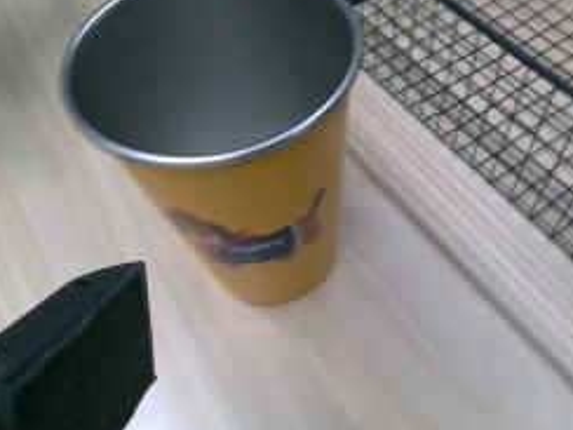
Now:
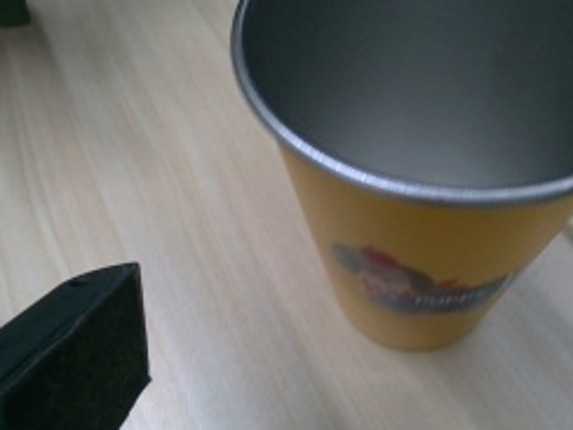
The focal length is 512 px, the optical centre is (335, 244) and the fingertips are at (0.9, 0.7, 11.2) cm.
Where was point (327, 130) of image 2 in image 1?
[157, 134]
